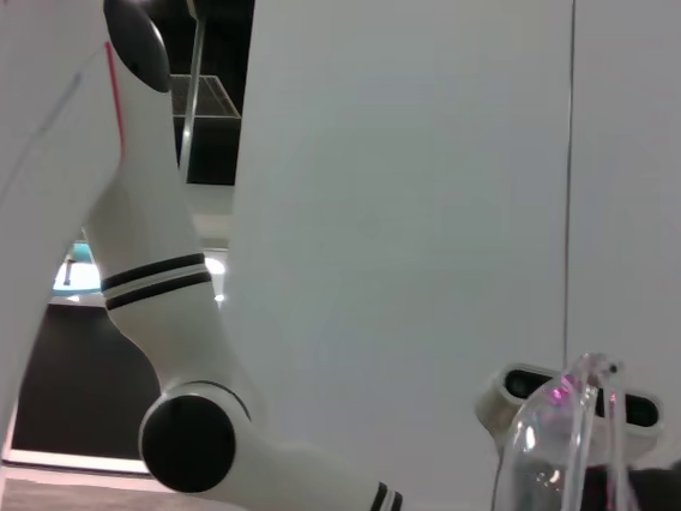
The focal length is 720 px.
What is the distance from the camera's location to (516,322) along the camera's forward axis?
2.551 ft

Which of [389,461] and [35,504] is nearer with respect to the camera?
[389,461]

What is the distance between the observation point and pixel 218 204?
4.660 meters

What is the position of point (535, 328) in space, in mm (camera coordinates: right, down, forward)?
(209, 78, 773)

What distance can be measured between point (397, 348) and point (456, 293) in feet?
0.291

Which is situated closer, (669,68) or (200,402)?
(200,402)

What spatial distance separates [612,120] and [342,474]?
542 millimetres

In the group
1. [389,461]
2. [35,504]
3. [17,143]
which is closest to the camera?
[17,143]

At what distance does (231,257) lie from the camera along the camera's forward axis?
32.97 inches

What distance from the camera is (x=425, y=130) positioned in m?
0.834

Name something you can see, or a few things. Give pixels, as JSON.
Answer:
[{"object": "glasses", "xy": [566, 463]}]

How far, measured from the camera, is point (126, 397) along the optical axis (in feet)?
16.845

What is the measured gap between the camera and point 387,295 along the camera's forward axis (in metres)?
0.805

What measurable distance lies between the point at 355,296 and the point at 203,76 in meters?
4.190

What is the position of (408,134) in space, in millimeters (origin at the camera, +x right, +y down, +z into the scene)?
(78, -139, 836)

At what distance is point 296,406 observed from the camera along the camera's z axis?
31.41 inches

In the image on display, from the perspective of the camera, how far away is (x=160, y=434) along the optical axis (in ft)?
1.387

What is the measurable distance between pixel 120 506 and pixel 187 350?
4686 millimetres
